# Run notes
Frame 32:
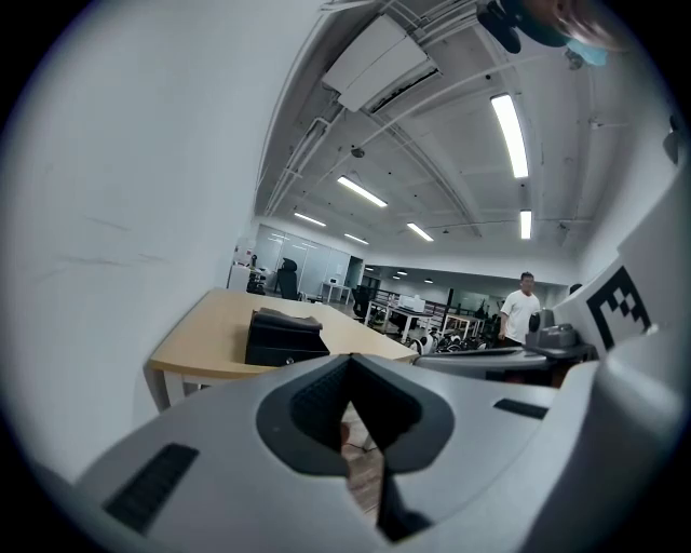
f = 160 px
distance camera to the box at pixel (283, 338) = 0.5 m
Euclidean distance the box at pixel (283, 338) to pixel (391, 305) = 2.9 m
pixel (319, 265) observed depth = 4.8 m
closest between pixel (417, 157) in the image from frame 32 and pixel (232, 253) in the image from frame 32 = Pixel (232, 253) in the image from frame 32
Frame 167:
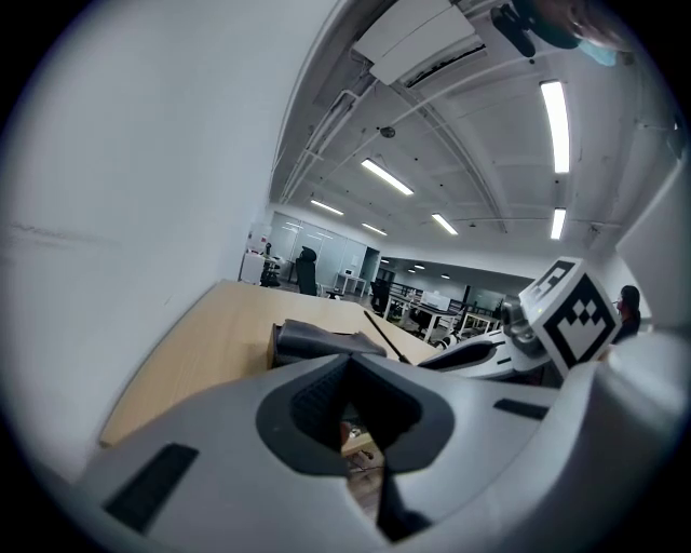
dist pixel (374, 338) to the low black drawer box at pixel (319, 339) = 0.4 m
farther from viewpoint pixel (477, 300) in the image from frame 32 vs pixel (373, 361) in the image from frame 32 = Pixel (477, 300) in the image from frame 32
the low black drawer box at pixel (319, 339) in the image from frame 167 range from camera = 0.4 m
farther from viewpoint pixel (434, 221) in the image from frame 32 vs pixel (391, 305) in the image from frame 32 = Pixel (434, 221) in the image from frame 32
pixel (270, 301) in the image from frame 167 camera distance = 0.8 m
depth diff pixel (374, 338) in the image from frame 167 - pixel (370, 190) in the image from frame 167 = -3.4 m
